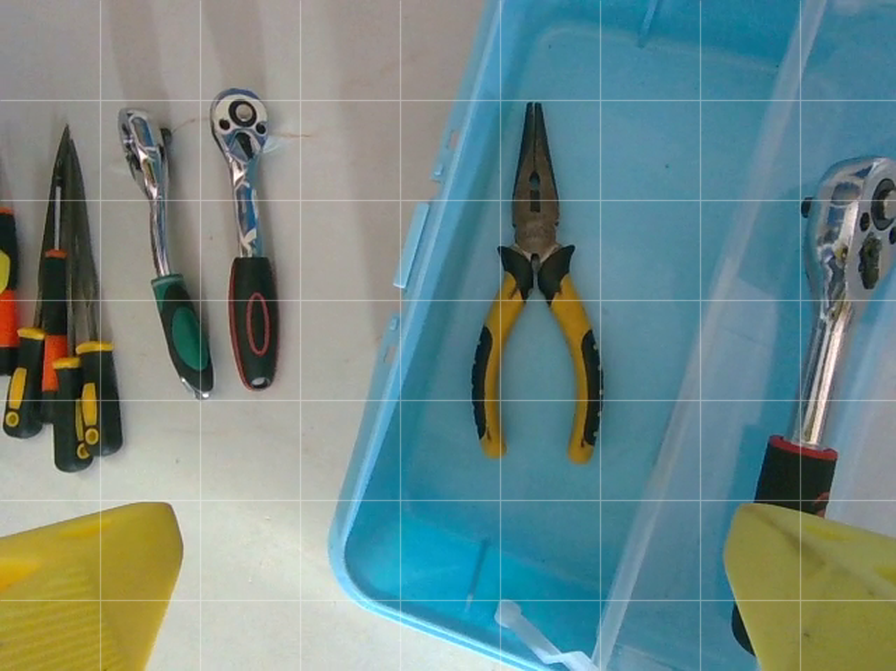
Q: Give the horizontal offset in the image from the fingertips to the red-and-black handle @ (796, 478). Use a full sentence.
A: The horizontal offset in the image from the tool tip to the red-and-black handle @ (796, 478) is 0.099 m to the right.
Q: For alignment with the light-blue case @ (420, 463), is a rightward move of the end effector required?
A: No.
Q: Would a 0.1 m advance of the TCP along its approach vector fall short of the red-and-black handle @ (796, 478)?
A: No.
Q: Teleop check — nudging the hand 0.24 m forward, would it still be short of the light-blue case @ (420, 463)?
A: No.
